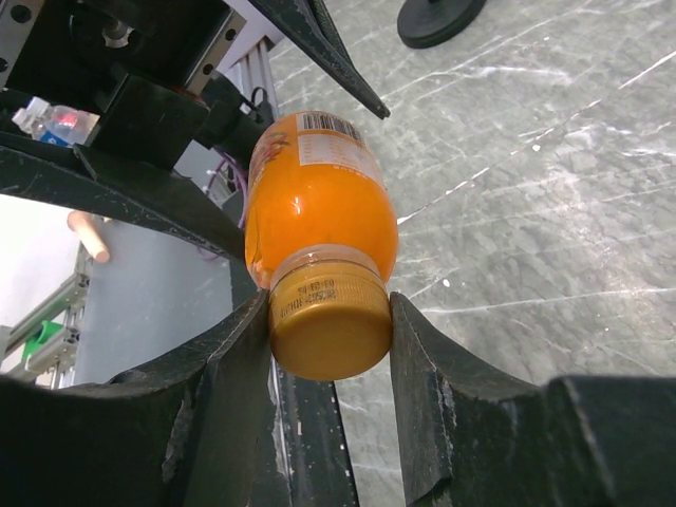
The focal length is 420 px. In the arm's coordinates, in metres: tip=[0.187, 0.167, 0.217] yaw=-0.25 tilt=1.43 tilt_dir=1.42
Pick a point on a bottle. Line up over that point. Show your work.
Bottle: at (320, 237)
Spot straight below the gripper: (330, 302)
Error right in the image ≈ 0.008 m, ignoring height (the point only appears left of the landing spot because of the viewpoint)
Error up in the image ≈ 0.017 m
Image right, in the arm's axes = (cos(yaw), sin(yaw)) = (cos(-0.25), sin(-0.25)) = (0.969, -0.247)
Image up, in the arm's axes = (-sin(yaw), cos(yaw)) = (0.247, 0.969)
Move = error right × image right + error up × image up = 0.008 × (0.969, -0.247) + 0.017 × (0.247, 0.969) = (0.012, 0.014) m
Goal = tip + move = (0.187, 0.167) + (0.012, 0.014) = (0.199, 0.181) m
Length of the move = √(0.012² + 0.014²) = 0.018 m
Lined up already (within 0.02 m)? 0.018 < 0.02, so yes
